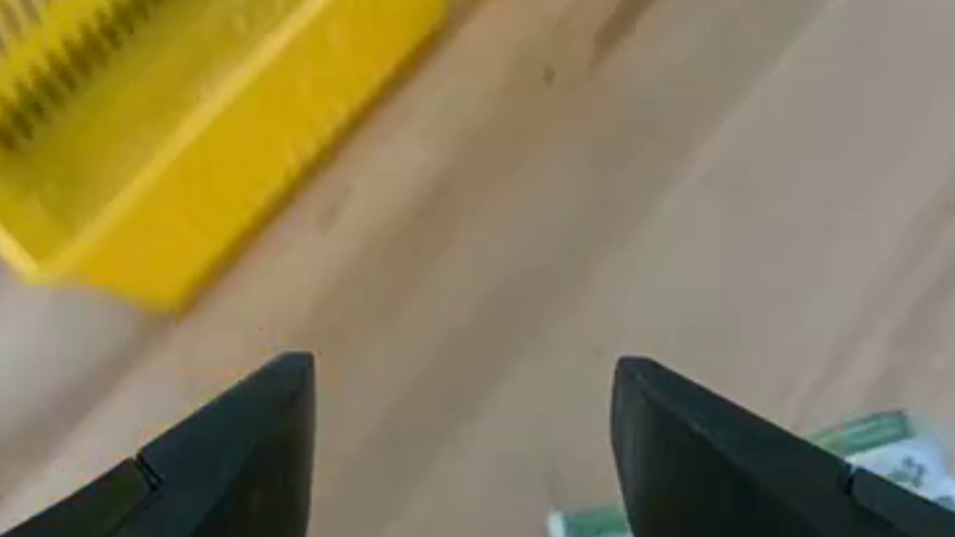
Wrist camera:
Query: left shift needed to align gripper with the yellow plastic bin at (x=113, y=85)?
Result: yes
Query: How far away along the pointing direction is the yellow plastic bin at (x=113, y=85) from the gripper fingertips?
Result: 18.9 cm from the fingertips.
